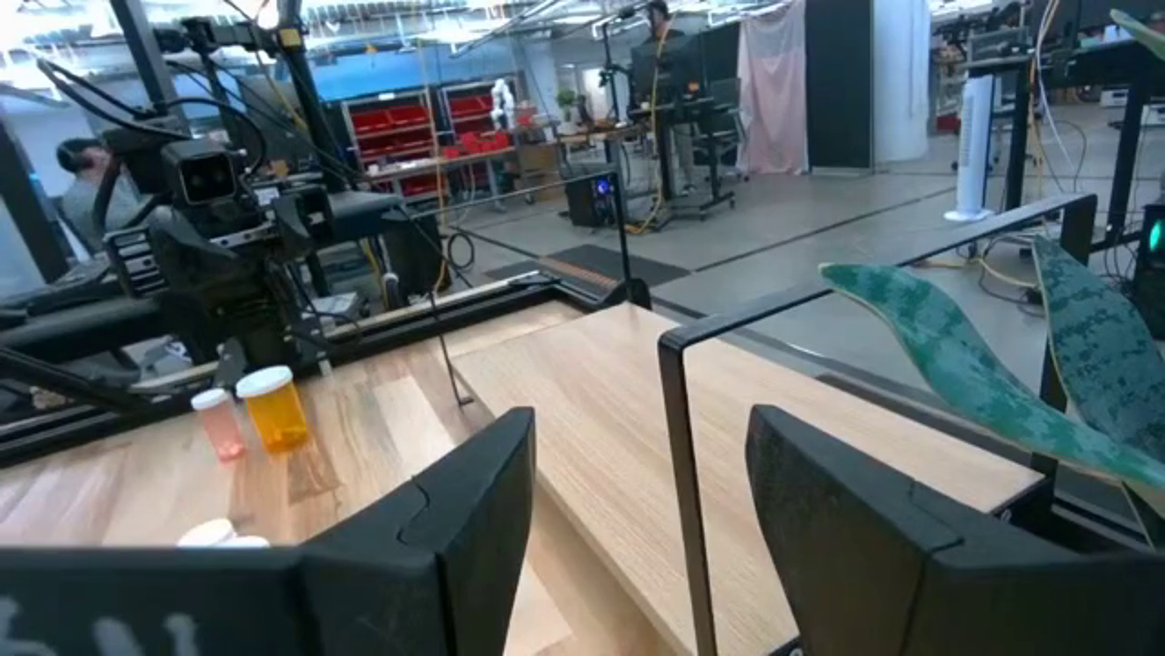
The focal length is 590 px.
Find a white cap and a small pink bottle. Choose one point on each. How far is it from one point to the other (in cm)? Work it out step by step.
White cap: pixel (268, 379), depth: about 47.5 cm
Small pink bottle: pixel (212, 401), depth: about 46.7 cm
Offset in the image plane: about 4.5 cm
Depth offset = 47.5 - 46.7 = 0.8 cm
Distance = sqrt(offset in the image plane^2 + depth offset^2) = sqrt(4.5^2 + 0.8^2) = 4.6 cm
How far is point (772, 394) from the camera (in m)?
0.359
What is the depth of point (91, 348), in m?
0.723
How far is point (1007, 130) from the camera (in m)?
2.546
